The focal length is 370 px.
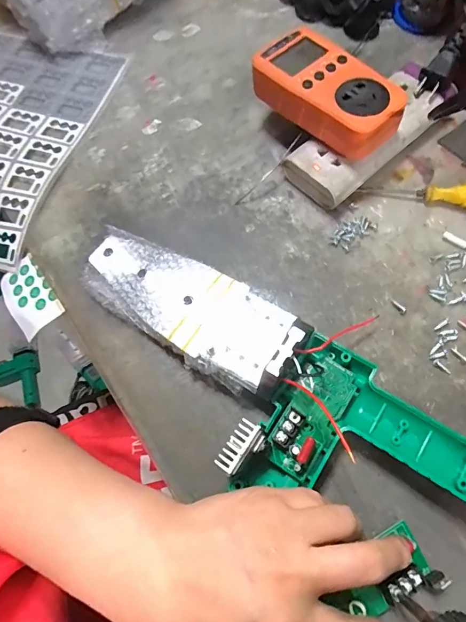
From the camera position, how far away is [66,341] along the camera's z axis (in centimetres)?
113.8

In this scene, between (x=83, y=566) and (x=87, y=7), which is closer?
(x=83, y=566)

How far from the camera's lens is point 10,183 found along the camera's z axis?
36.2cm

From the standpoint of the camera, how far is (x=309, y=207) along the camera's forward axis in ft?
1.077

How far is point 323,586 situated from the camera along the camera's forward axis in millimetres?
171

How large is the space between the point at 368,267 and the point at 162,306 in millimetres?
169

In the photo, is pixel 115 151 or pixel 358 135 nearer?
pixel 358 135

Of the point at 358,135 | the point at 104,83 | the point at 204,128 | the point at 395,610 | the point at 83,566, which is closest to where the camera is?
the point at 83,566

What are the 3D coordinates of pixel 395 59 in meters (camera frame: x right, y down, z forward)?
(0.171, -0.263, 0.381)

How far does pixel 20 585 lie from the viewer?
0.206 metres

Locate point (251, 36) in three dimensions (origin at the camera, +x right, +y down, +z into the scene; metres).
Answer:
(0.022, -0.303, 0.419)

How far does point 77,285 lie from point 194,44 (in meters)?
0.305

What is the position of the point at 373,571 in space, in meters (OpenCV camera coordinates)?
(0.067, 0.124, 0.168)

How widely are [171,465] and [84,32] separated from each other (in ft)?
1.491

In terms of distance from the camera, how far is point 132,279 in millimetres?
295

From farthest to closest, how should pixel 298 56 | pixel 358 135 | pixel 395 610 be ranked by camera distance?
pixel 298 56, pixel 358 135, pixel 395 610

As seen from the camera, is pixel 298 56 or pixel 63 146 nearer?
pixel 298 56

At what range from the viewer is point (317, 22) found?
418 millimetres

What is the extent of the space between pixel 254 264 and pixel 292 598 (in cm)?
22.4

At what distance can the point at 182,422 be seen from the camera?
0.271m

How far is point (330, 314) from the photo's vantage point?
293 mm

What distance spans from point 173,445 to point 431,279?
23.9 centimetres

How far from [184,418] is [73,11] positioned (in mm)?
436
